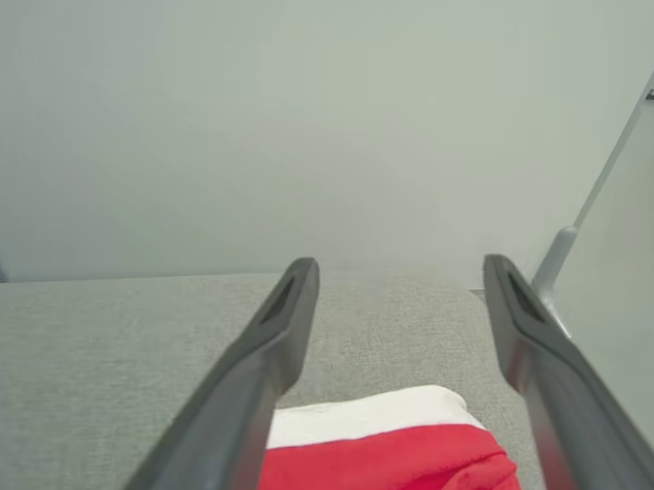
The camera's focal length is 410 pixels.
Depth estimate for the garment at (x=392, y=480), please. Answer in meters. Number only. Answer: 0.235
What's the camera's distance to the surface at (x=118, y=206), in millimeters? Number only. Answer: 593
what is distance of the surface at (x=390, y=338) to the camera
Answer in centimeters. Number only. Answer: 33.0
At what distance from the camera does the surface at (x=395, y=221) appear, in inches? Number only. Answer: 27.4
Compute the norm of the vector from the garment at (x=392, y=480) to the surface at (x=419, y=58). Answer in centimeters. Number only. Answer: 44.8
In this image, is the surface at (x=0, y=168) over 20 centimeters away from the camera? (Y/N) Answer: Y
